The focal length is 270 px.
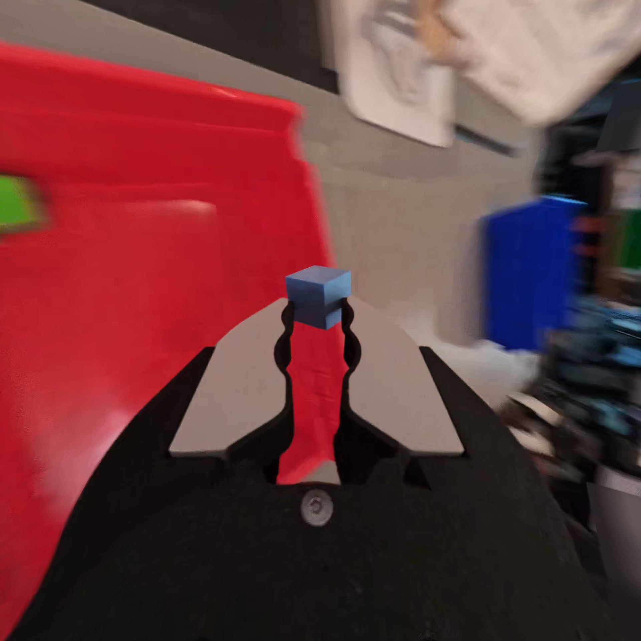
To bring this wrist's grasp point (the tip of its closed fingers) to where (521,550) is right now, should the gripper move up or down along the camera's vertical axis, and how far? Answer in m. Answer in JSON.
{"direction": "down", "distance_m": 0.050}

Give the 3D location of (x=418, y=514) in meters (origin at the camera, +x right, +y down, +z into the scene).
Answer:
(0.018, 0.035, 0.048)

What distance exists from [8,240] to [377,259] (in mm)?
342

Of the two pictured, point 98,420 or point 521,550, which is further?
point 98,420

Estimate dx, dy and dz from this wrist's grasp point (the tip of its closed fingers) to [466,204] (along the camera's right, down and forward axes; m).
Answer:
(0.276, -0.210, 0.363)

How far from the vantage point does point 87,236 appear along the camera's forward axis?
189mm

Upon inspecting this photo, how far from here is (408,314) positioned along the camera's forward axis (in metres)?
0.423

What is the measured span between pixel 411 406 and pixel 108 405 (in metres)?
0.227

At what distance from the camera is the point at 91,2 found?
0.186 m

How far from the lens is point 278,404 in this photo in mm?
73

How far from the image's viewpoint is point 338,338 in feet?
0.683

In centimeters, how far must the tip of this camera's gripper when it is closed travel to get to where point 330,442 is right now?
17.6

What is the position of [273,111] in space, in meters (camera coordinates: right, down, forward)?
(-0.028, -0.127, 0.163)

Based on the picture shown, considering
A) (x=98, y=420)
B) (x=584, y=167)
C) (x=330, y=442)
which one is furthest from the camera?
(x=584, y=167)

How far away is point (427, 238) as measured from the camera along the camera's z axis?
43.9 cm

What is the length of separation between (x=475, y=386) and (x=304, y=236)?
1.811ft

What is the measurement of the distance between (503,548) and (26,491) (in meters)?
0.256

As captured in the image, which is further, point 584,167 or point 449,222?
point 584,167

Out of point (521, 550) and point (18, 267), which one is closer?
point (521, 550)

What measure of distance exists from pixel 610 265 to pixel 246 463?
2.011 metres

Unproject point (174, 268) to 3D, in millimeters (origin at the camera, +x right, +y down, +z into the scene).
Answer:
(-121, -43, 222)

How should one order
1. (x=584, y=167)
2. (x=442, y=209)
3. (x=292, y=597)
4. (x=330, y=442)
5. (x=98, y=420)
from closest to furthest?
(x=292, y=597) < (x=98, y=420) < (x=330, y=442) < (x=442, y=209) < (x=584, y=167)

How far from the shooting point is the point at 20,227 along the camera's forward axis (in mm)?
164

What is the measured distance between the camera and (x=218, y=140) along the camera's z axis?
0.583 ft

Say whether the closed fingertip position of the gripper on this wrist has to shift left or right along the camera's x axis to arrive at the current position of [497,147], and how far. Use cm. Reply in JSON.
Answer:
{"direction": "right", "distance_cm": 37.4}

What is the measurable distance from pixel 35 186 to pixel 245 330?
7.55 inches

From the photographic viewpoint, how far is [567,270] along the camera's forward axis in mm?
608
